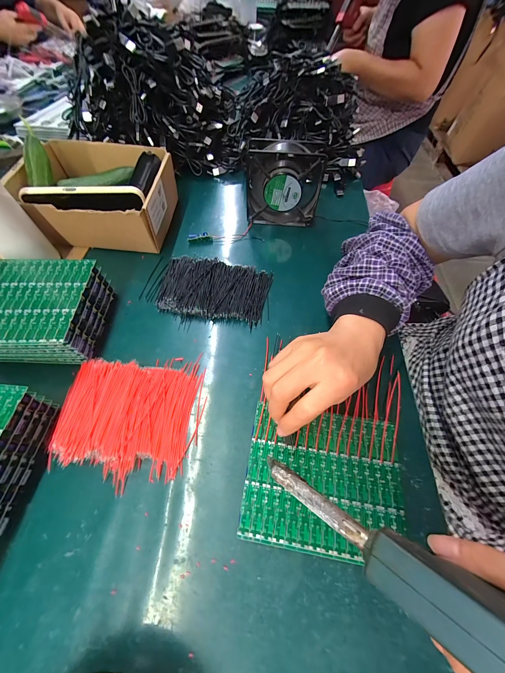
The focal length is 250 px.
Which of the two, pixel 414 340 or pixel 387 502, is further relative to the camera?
pixel 414 340

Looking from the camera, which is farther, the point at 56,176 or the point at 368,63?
the point at 368,63

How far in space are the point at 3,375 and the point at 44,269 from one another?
156mm

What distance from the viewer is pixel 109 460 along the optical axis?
0.845 ft

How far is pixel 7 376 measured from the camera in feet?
1.12

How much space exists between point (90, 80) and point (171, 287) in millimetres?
391

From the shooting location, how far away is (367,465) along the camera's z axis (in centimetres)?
25.5

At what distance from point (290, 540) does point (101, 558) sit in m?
0.17

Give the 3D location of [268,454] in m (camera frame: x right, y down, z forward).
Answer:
(0.016, 0.122, 0.262)

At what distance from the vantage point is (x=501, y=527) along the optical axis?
0.883ft

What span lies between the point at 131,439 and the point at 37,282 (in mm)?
225

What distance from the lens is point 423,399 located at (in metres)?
0.33

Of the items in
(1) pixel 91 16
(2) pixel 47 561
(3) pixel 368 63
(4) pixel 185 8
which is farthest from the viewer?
(4) pixel 185 8

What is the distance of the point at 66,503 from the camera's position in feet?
0.82

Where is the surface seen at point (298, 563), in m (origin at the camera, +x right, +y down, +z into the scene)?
(0.042, 0.205, 0.227)

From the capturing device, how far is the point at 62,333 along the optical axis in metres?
0.27

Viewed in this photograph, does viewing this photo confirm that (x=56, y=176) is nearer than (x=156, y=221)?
No

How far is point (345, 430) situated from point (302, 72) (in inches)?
23.63

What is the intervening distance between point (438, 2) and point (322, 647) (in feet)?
4.16

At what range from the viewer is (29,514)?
0.807 ft

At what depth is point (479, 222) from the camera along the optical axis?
24.7 cm

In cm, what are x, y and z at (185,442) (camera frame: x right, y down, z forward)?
(-7.4, 11.8, 27.9)

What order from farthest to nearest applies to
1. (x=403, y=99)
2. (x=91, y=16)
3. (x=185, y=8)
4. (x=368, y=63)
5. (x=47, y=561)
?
(x=185, y=8) → (x=403, y=99) → (x=368, y=63) → (x=91, y=16) → (x=47, y=561)
